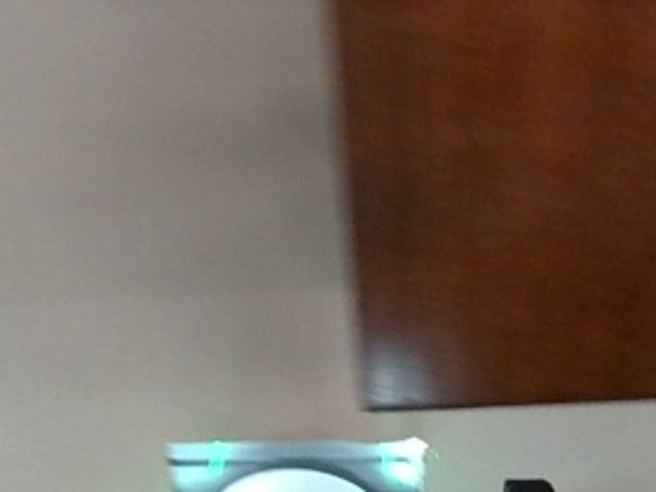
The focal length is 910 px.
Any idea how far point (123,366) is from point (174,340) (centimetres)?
Best guess: 5 centimetres.
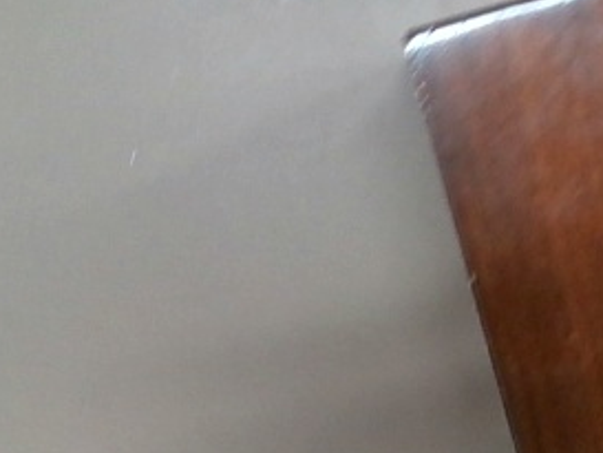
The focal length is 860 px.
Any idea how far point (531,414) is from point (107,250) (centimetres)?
Best guess: 34 centimetres.
